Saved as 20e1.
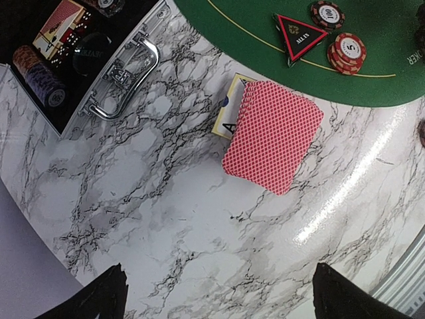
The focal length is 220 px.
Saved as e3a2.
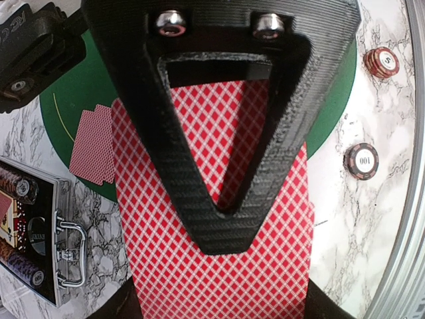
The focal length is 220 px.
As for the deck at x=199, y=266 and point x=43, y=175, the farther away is point x=43, y=175.
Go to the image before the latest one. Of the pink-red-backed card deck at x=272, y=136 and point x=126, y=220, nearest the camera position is the pink-red-backed card deck at x=272, y=136.
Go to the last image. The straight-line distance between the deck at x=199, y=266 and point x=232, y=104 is 51 mm.
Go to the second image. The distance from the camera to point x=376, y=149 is 218 mm.
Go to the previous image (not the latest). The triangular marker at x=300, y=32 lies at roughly 206 mm from the camera.
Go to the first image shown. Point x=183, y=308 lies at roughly 254 mm from the camera.
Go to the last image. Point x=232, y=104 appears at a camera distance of 63 mm.
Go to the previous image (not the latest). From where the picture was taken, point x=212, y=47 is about 231 mm away.
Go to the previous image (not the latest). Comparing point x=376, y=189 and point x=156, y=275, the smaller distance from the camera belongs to point x=376, y=189.
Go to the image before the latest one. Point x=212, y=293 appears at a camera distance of 248 mm.
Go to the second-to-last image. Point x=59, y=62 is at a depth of 236 mm.
